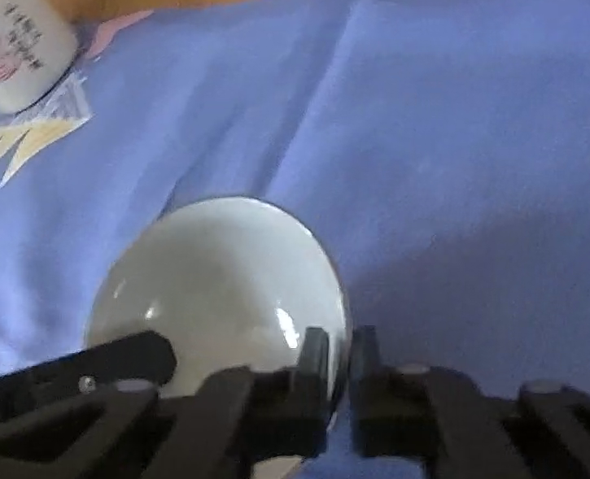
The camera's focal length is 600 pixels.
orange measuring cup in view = No
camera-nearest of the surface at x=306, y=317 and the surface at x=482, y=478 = surface at x=482, y=478
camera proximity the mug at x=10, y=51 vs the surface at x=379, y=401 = surface at x=379, y=401
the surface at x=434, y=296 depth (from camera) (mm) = 224
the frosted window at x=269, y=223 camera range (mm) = No frosted window in this image
